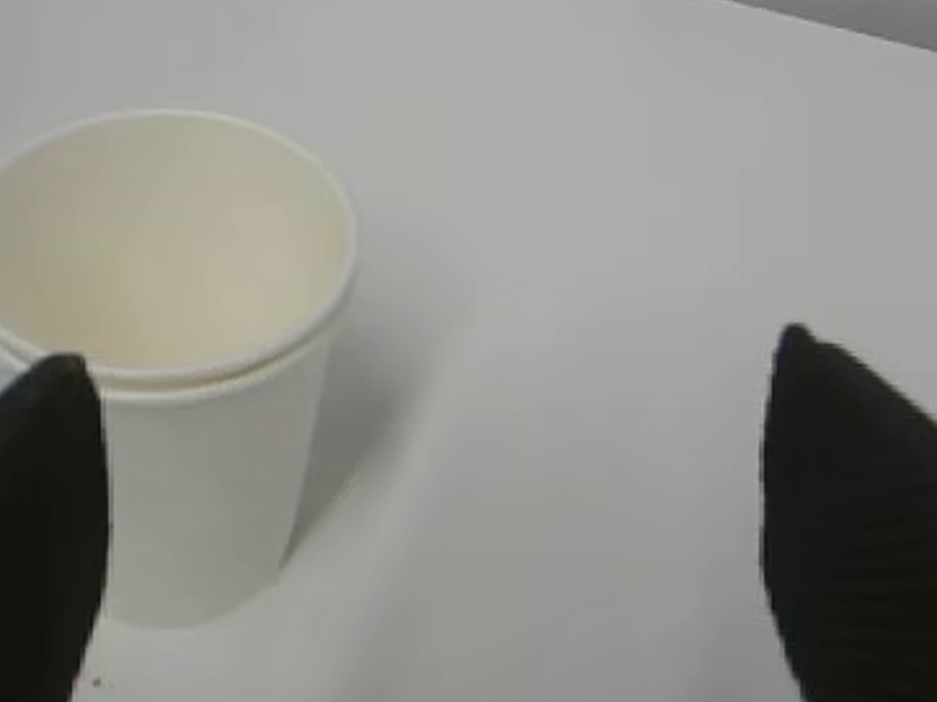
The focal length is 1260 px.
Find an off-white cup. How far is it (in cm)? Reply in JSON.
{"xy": [176, 246], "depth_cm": 27.0}
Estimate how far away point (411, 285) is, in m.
0.365
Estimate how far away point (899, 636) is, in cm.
9.3
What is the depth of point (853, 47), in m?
0.501
